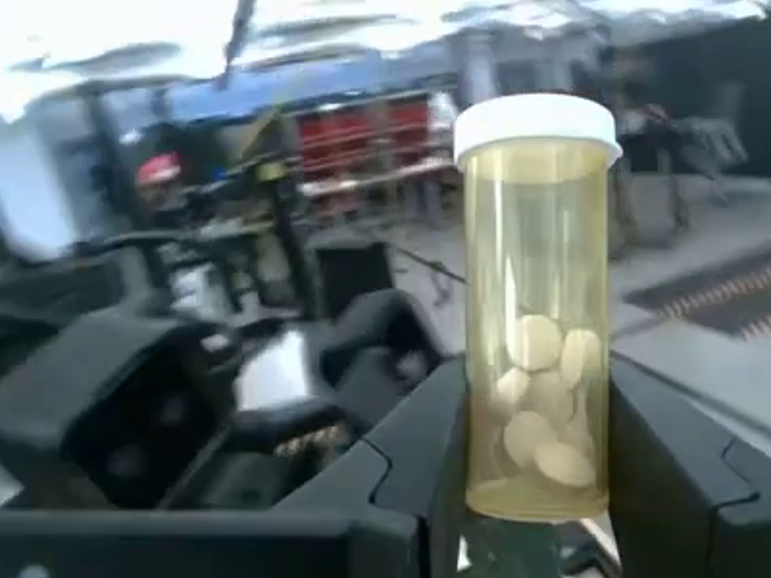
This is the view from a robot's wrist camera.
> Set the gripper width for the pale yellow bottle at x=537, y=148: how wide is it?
I'd put it at 2.2 cm.
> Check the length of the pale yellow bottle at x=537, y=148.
around 6.4 cm
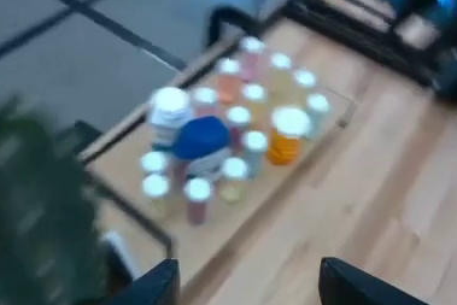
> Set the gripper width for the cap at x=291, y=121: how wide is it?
I'd put it at 4.6 cm.
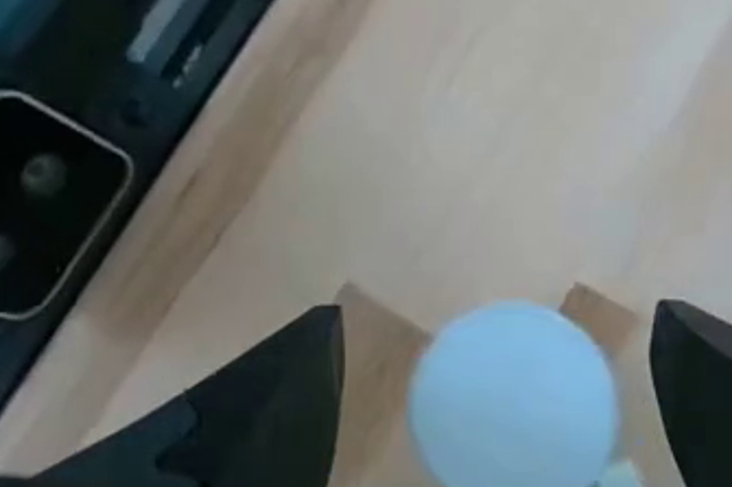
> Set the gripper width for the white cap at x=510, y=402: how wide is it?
I'd put it at 2.5 cm.
